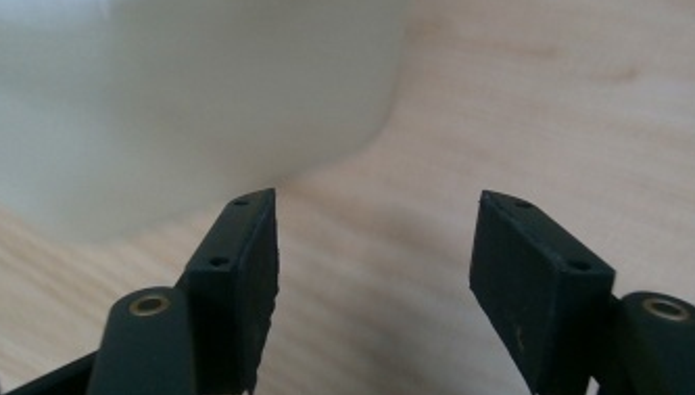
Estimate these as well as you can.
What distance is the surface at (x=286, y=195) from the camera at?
165 millimetres.
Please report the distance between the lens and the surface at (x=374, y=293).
145 millimetres.
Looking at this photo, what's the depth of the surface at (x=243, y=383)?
73 millimetres.
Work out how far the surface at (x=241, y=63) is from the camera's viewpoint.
114 millimetres.
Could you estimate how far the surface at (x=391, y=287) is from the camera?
146 millimetres.
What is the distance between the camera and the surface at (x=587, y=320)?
71 millimetres.
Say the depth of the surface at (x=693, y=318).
64 millimetres.
